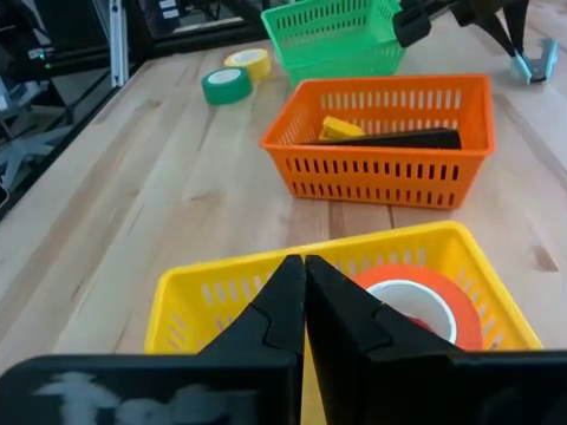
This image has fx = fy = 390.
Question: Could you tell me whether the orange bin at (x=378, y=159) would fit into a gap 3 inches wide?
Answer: no

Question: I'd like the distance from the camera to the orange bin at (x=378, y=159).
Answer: 9.8 inches

